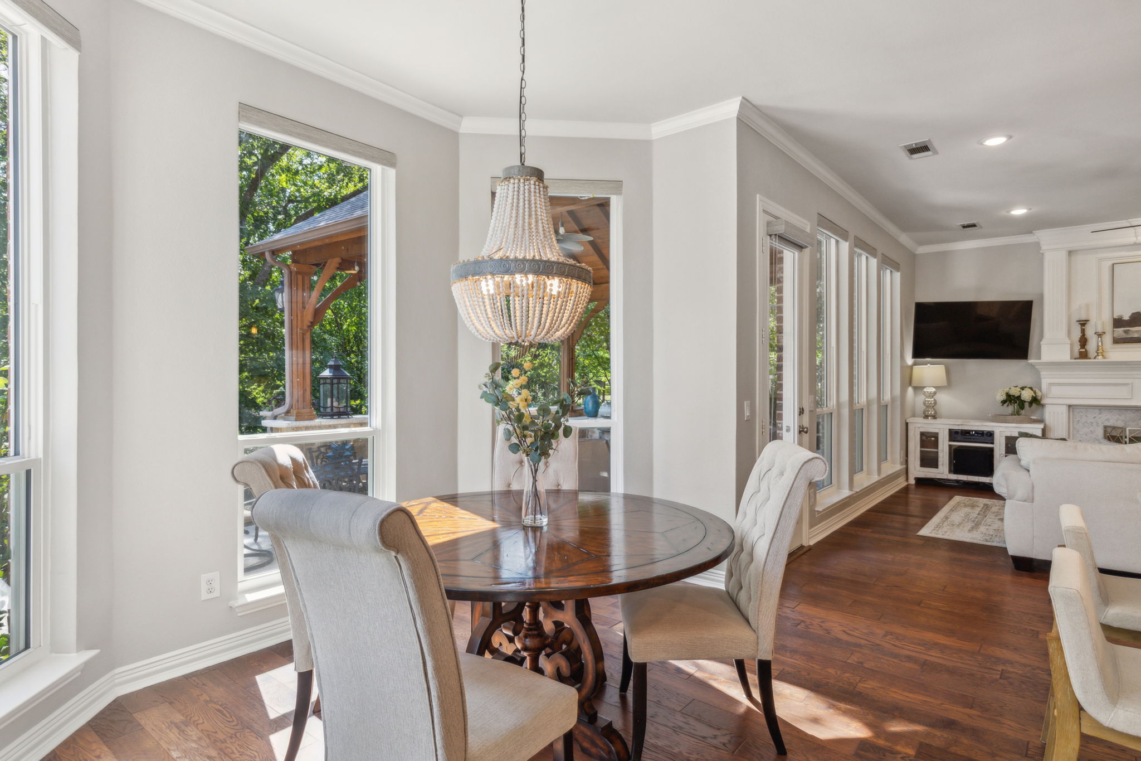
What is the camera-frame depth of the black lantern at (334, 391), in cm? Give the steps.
Edges: (334, 358), (334, 417)
Physical span across the line of sight ≈ 29.8 cm
Span in pixels = 417 - 358 = 59 px
Focal length ≈ 630 px
Distance = focal length · physical span / span in pixels = 630 · 29.8 / 59 = 318.2 cm
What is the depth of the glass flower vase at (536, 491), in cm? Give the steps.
Edges: (529, 456), (528, 526)
Physical span across the line of sight ≈ 24.5 cm
Span in pixels = √((529 - 528)² + (526 - 456)²) = 70 px
Distance = focal length · physical span / span in pixels = 630 · 24.5 / 70 = 220.5 cm
